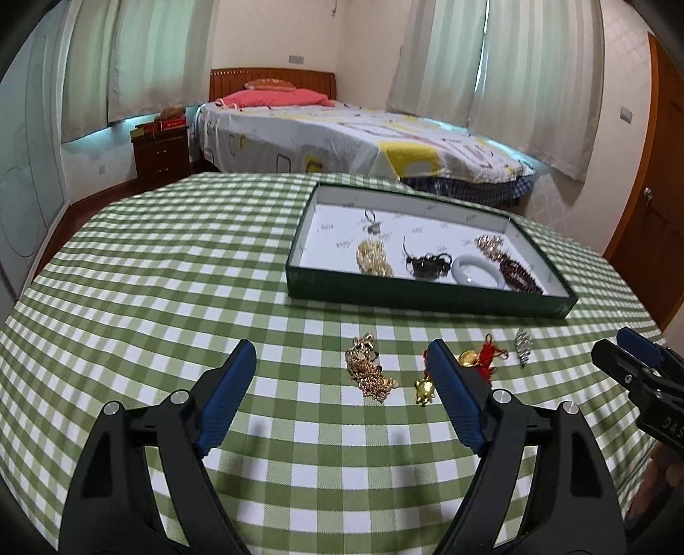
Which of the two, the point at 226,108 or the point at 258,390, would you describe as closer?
the point at 258,390

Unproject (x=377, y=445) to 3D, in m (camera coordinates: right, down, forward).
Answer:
(0.022, 0.105, 0.137)

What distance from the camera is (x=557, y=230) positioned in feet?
4.327

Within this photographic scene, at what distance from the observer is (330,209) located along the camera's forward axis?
375mm

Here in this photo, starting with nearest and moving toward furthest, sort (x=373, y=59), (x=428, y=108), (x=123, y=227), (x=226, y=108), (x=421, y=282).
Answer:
(x=421, y=282) < (x=123, y=227) < (x=226, y=108) < (x=428, y=108) < (x=373, y=59)

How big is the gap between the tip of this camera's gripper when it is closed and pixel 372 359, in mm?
67

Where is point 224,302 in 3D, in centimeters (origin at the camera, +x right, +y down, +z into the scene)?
(-10.4, 2.4, 21.5)

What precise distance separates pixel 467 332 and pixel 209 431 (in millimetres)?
220

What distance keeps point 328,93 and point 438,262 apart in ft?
9.553

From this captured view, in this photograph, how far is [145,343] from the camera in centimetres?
16.6

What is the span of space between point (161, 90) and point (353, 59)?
1.899 meters

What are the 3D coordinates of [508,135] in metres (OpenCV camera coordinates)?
(1.089, -0.920, 1.289)

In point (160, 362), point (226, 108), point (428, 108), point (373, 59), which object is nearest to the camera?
point (160, 362)

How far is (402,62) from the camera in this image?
64.24 inches

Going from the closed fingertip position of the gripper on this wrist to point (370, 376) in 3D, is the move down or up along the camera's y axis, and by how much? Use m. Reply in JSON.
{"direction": "down", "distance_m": 0.035}

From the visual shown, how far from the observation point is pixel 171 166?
1.589 metres

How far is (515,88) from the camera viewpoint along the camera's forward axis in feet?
3.568

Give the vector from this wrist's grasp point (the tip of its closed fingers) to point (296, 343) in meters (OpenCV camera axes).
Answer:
(-0.034, 0.017, 0.063)

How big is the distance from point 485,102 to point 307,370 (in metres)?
1.975

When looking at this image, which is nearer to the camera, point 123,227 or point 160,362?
point 160,362

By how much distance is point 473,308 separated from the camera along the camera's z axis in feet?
0.755

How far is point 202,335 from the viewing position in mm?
185

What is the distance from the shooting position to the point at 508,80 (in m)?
1.098

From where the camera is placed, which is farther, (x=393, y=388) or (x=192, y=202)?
(x=192, y=202)

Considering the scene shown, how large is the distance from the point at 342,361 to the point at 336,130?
2.017 feet

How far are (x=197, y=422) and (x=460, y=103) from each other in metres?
2.079

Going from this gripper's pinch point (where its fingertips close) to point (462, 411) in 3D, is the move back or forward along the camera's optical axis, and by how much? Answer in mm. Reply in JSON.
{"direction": "back", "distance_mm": 57}
